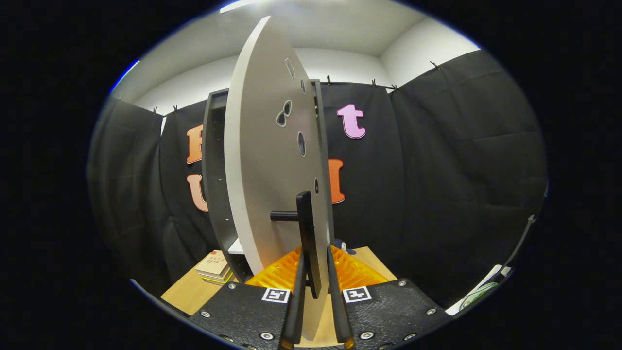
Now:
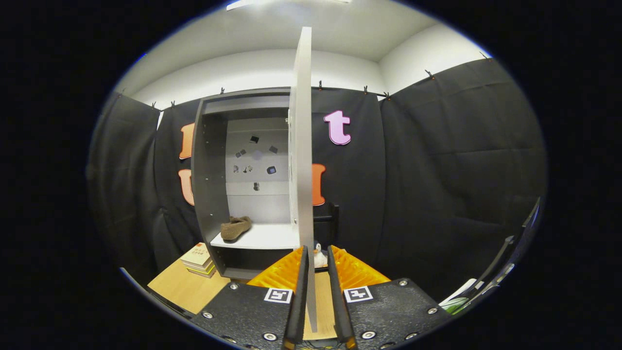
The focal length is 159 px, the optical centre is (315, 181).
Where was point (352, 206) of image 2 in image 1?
[373, 201]
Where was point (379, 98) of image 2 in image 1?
[388, 90]
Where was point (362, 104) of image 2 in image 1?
[372, 97]
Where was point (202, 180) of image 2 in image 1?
[216, 181]
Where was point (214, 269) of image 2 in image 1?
[232, 277]
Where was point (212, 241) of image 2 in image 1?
[229, 248]
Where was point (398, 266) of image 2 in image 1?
[421, 259]
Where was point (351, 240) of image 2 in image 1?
[374, 236]
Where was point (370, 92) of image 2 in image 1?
[378, 85]
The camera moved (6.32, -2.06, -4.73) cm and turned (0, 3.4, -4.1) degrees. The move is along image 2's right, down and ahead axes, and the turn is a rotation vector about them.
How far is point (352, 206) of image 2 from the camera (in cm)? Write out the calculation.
Same point in image 1: (373, 201)
Lens distortion: small
With the camera's turn undone = (373, 201) rotated by (0, -3.4, 4.1) degrees = (361, 204)
Parallax in x = 361 − 352 = 9 px, too small to triangulate
Estimated depth ≈ 116.0 cm
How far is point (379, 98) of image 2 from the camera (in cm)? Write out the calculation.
Same point in image 1: (388, 90)
Lens distortion: too large to triangulate
Estimated depth ≈ 116.8 cm
